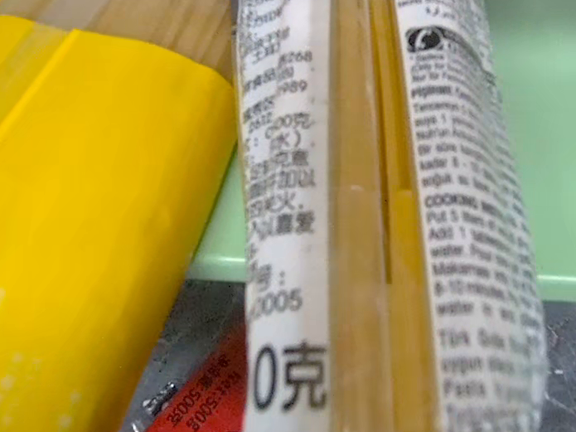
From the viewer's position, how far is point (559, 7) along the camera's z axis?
0.607ft

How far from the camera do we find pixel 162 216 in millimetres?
138

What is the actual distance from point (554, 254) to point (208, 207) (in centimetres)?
9.0

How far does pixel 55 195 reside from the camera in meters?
0.134

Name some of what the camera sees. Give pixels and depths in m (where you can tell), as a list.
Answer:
- yellow bag (66, 177): 0.137 m
- printed bag (375, 177)

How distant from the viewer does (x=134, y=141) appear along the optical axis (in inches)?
5.67

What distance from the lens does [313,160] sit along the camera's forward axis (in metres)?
0.089

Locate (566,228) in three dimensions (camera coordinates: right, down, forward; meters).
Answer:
(0.074, 0.003, 0.137)

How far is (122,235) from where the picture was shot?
0.132 m

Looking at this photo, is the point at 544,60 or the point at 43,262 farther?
the point at 544,60

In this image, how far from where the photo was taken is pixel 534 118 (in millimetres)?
159

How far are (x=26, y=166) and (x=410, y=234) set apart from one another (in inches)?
3.71

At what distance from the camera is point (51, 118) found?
0.472 ft

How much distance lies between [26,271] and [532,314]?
9.8 cm

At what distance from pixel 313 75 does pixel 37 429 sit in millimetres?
76

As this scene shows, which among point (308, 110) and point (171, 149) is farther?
point (171, 149)

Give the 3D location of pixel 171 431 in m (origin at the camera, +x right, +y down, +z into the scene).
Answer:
(-0.041, 0.075, 0.234)

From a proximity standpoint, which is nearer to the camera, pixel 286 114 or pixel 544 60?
pixel 286 114
